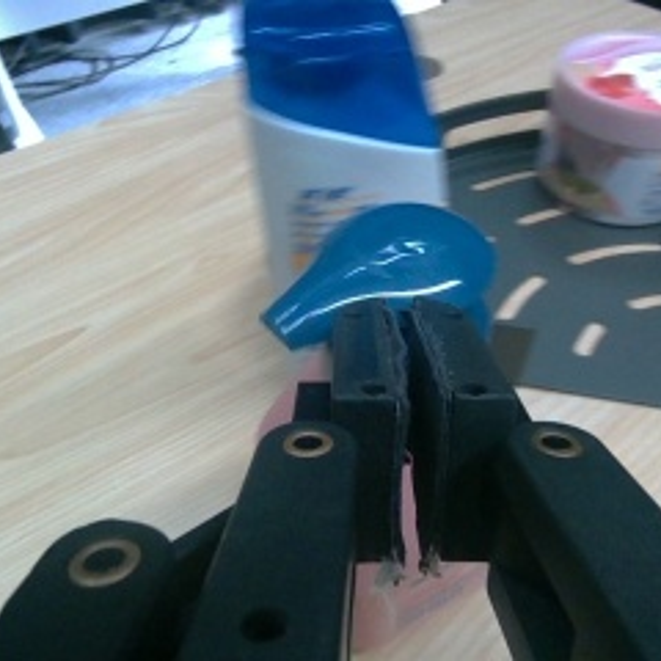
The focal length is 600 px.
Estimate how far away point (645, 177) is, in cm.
31.4
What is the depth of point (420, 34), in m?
0.527
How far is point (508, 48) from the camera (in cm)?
50.3
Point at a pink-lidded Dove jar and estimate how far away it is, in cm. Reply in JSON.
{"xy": [648, 92], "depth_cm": 30.2}
